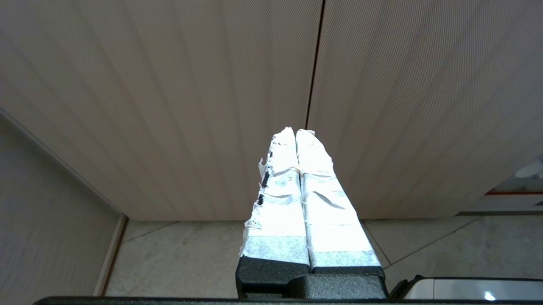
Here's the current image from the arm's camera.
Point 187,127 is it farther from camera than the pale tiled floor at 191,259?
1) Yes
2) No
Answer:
2
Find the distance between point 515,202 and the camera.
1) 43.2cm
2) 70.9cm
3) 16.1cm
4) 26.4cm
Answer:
2
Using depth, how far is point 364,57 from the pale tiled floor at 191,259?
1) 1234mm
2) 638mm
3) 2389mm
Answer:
2
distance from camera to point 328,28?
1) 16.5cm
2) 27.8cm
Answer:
2
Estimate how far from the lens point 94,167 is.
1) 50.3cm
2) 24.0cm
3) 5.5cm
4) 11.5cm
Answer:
1
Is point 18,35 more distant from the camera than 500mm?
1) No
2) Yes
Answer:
1
